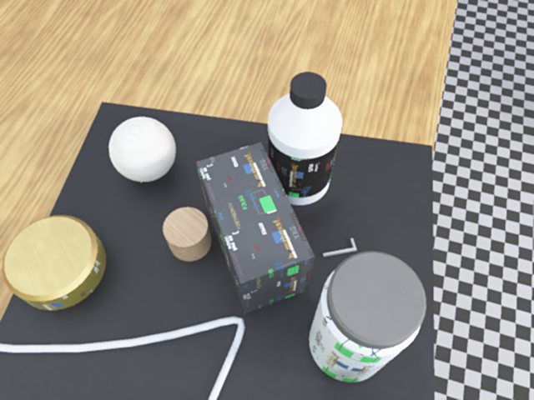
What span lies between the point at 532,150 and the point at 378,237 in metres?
1.39

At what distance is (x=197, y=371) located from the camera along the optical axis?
0.40m

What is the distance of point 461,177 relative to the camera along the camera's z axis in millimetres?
1526

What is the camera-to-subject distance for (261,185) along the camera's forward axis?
0.40 meters

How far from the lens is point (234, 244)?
1.206ft

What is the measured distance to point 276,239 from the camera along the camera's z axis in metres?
0.37

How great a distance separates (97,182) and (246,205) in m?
0.20

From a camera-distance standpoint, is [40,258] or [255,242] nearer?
[255,242]

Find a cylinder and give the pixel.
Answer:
(188, 233)

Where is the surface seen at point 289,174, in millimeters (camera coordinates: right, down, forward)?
(22, -24, 433)

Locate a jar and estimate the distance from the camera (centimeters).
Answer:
(365, 315), 28.5 centimeters

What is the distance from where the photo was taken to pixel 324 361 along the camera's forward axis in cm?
36.6

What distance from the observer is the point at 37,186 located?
49.6 cm

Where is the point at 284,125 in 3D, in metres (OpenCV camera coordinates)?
(0.015, -0.064, 0.392)

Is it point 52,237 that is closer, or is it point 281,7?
point 52,237

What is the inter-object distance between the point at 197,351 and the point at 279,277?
10.6 centimetres

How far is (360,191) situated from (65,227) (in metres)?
0.30

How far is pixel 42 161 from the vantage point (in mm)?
513
